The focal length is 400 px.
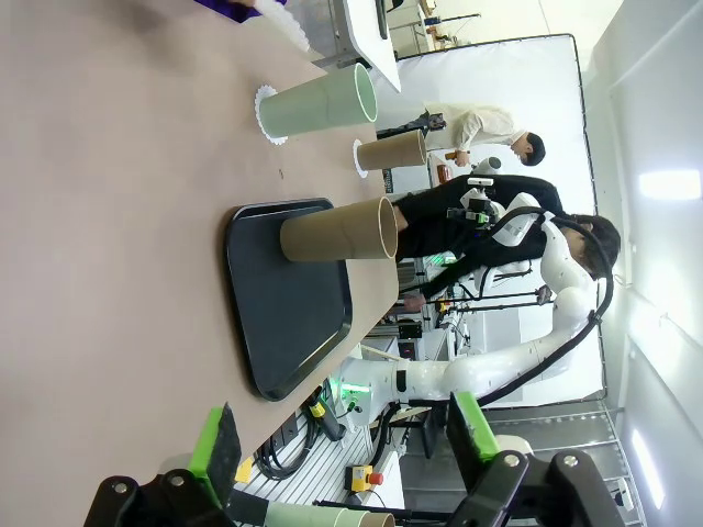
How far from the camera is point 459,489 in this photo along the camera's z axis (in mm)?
3307

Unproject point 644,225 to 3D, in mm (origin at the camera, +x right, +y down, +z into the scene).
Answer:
(2677, -384, 2908)

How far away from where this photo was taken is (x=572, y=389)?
333.8 cm

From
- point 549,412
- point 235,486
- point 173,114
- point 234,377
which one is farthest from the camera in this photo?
point 549,412

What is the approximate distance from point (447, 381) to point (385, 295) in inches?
10.74

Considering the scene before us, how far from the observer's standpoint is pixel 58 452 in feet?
0.749

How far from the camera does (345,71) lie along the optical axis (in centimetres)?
49.5

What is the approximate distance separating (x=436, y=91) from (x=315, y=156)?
289.5 cm

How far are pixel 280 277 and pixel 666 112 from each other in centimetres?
326.5

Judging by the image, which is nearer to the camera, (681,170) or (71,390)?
(71,390)

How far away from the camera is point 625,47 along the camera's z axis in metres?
2.550

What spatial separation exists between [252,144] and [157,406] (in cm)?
36.6

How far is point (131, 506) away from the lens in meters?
0.079

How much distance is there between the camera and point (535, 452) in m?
3.424

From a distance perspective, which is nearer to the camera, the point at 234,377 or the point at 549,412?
the point at 234,377

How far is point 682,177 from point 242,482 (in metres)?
3.244

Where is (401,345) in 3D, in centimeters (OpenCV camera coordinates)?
(38.3, 57.5, 290.4)

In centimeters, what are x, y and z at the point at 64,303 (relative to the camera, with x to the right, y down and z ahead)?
(-22.8, 2.9, 26.0)

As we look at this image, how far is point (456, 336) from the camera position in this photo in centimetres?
275.4

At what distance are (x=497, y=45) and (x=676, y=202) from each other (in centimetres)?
197.9

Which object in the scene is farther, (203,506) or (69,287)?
(69,287)

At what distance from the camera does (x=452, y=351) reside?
252.9cm

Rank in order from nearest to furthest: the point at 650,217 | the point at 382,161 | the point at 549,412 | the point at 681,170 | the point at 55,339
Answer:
the point at 55,339 → the point at 382,161 → the point at 681,170 → the point at 650,217 → the point at 549,412
